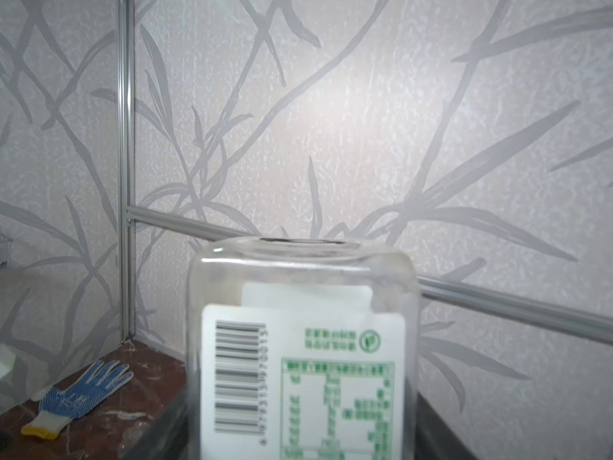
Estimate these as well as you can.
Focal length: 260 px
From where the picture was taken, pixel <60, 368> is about 27.1 inches away.
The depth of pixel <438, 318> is 22.0 inches.
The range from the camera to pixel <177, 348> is 31.7 inches.
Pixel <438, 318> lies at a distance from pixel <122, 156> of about 36.0 inches.
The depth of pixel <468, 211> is 20.4 inches.
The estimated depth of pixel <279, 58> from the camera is 23.2 inches.
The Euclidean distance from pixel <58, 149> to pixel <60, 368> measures 21.8 inches.
